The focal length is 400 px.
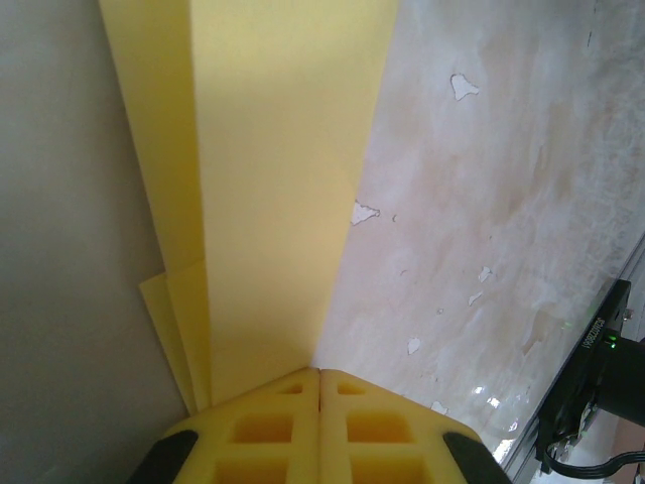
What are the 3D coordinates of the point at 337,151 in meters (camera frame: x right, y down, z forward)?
(0.004, -0.016, 0.068)

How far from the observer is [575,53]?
16.9 centimetres

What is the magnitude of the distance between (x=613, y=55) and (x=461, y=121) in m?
0.159

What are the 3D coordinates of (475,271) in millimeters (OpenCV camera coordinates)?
(59, 10, 146)

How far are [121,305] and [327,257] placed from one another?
3.7 cm

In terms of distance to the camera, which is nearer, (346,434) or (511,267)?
(346,434)

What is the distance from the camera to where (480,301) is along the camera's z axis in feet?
0.508

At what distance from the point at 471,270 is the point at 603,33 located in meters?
0.144

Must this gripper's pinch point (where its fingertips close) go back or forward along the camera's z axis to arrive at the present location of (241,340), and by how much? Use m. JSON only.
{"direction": "back", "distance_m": 0.025}

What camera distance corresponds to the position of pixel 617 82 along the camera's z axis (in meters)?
0.223

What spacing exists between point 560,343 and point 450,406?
159 millimetres

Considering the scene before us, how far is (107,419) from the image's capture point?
0.062 m

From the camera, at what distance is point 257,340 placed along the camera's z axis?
72mm

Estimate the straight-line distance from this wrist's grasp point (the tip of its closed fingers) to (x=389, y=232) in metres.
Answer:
0.043

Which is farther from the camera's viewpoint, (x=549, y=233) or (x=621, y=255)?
(x=621, y=255)

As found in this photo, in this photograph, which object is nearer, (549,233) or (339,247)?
(339,247)

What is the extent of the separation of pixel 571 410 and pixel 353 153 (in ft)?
1.063

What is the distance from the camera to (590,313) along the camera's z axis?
318 mm

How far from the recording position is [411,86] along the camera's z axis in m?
0.097

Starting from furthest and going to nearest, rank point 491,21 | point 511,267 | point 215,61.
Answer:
1. point 511,267
2. point 491,21
3. point 215,61

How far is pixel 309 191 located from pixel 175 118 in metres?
0.025

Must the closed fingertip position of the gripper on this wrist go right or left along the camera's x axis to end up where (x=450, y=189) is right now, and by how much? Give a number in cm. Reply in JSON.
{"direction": "right", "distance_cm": 4.0}

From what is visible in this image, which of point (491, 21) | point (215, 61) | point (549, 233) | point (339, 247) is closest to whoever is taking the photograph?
point (215, 61)

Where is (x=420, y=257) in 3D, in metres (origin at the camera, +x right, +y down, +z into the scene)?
(0.031, 0.004, 0.117)

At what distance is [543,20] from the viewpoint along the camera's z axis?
14.0cm

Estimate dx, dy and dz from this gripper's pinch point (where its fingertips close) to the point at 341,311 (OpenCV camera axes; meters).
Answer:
(0.005, -0.018, 0.003)

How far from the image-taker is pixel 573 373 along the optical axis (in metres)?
0.294
